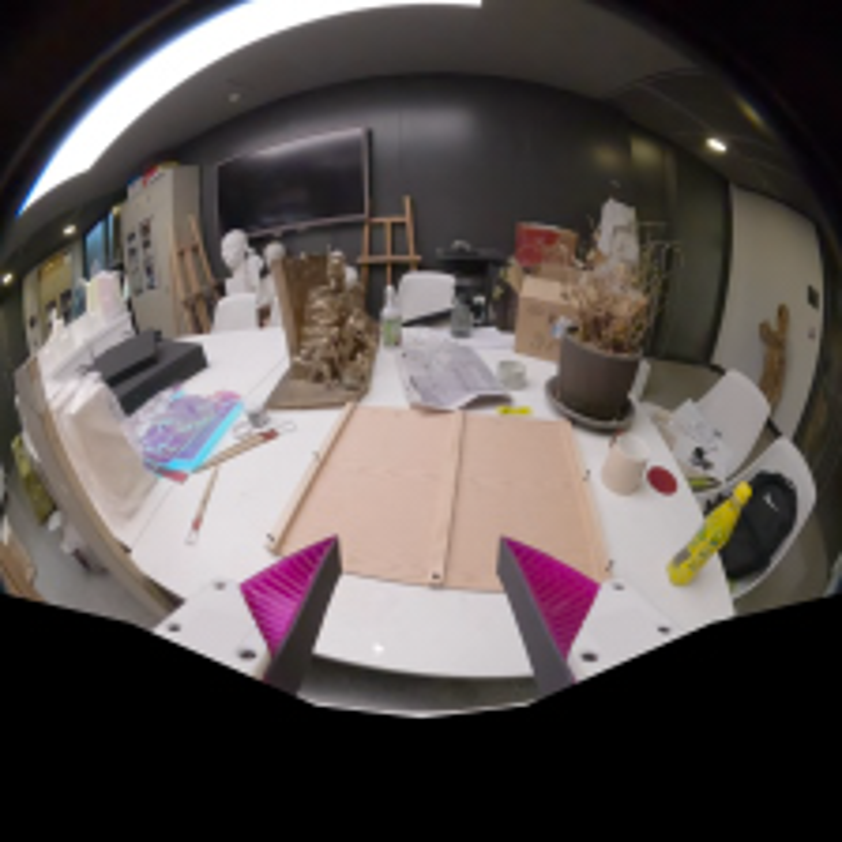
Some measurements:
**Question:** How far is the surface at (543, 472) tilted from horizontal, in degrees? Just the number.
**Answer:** 1

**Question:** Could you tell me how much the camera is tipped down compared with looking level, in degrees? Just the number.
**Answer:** 36

